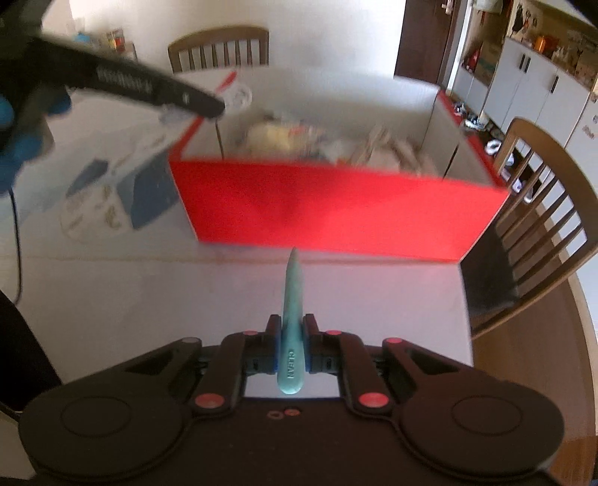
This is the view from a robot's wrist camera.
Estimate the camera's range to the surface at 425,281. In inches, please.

It's about 10.0 inches away.

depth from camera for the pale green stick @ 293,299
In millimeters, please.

Roughly 133 millimeters from the viewpoint.

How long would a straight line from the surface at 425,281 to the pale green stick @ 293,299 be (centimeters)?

approx 17.9 centimeters

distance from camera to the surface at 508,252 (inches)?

Somewhere near 25.5 inches.

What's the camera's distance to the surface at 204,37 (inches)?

Close to 34.7 inches.

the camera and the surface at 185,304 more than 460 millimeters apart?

No

